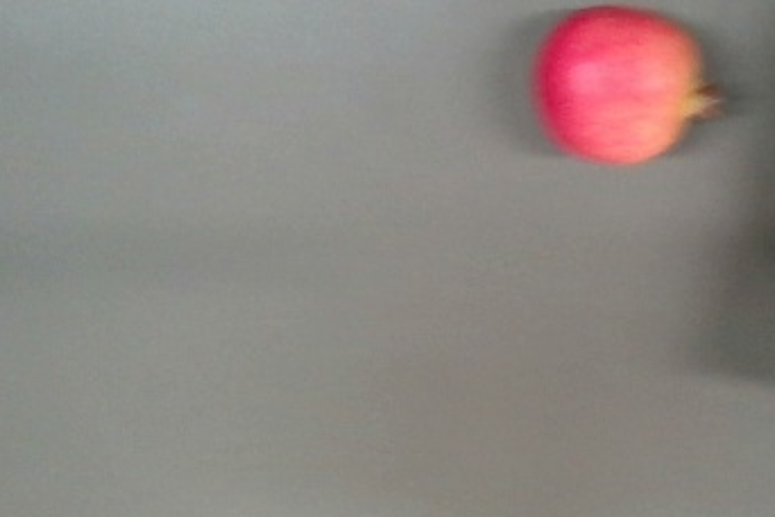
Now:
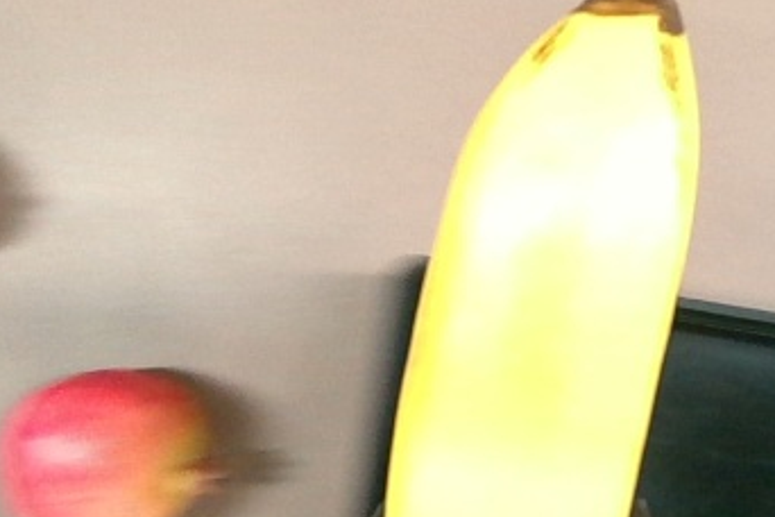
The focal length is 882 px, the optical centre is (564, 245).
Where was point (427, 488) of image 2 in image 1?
out of view
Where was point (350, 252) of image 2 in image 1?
out of view
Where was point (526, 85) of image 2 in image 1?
out of view
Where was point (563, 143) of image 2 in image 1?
out of view
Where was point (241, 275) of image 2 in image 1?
out of view
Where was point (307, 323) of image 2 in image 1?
out of view
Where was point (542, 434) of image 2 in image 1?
out of view
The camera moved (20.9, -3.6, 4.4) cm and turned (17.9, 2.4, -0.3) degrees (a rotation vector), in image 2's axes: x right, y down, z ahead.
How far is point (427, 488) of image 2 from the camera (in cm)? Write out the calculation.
Same point in image 1: out of view, so can't triangulate
Depth by eye ≈ 11.9 cm
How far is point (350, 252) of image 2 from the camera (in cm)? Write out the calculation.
Same point in image 1: out of view, so can't triangulate
Depth by eye ≈ 42.7 cm
